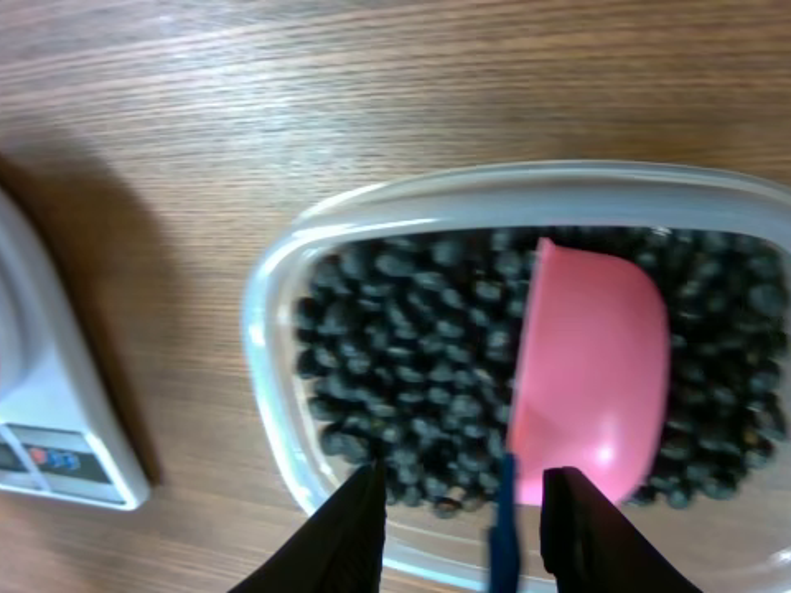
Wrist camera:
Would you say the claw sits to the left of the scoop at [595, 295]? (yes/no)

Yes

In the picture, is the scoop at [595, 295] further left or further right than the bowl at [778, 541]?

Left

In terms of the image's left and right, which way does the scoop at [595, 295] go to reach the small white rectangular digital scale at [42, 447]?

Left

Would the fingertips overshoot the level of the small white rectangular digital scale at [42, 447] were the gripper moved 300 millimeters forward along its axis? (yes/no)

Yes

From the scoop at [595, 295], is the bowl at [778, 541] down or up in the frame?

Down

